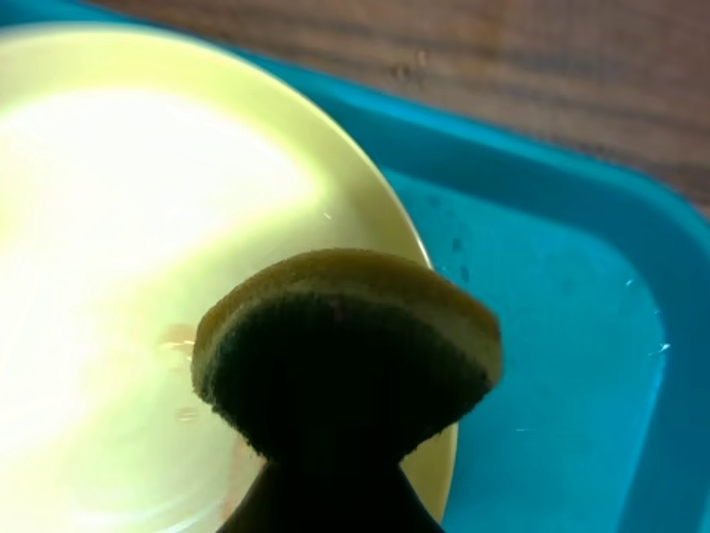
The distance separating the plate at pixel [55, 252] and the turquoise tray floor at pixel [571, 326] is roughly 151 mm.
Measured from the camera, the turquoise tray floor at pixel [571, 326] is 141 mm away.
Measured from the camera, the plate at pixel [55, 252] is 135 mm away.
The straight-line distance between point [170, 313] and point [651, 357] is 139 mm.
